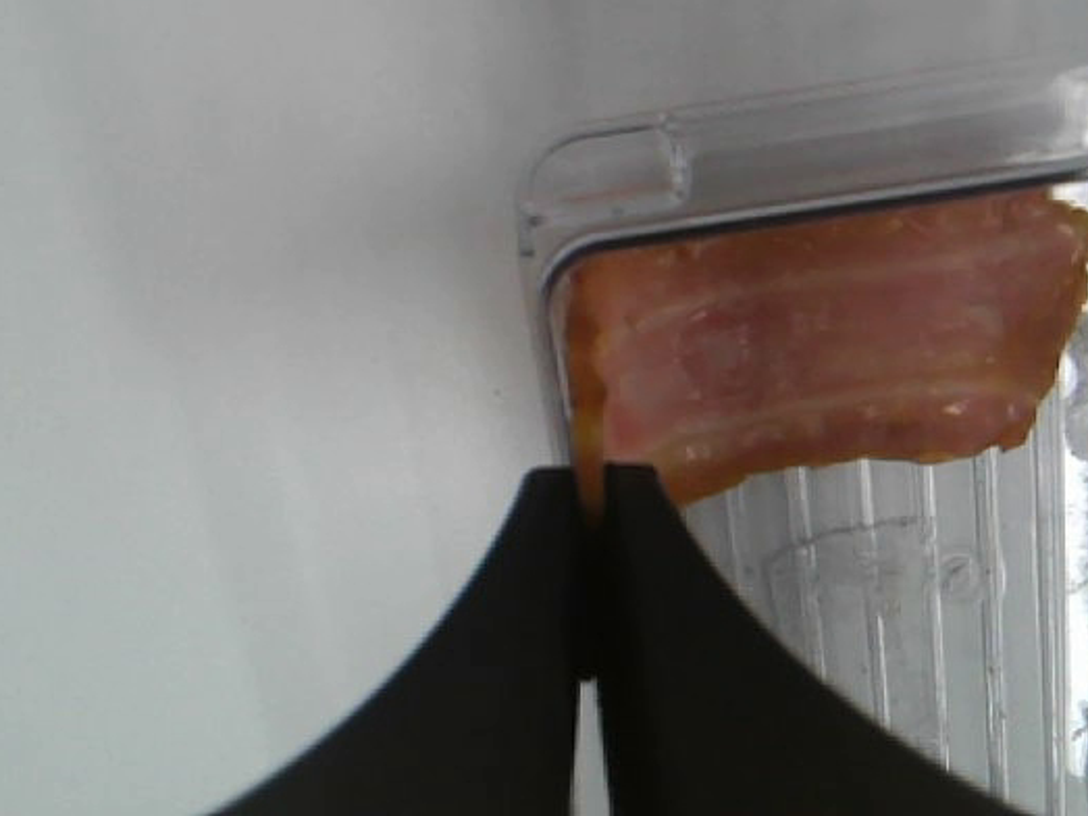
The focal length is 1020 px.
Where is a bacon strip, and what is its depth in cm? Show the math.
Pixel: (899, 332)
Edges: (815, 221), (852, 458)
Size in pixels = √((852 - 815)² + (458 - 221)²) = 240 px
Physical size ≈ 4.2 cm
Depth = focal length × physical size / size in pixels = 1020 × 4.2 / 240 = 17.9 cm
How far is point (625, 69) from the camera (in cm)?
16.5
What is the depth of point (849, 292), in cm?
17.3
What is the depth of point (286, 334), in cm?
17.3
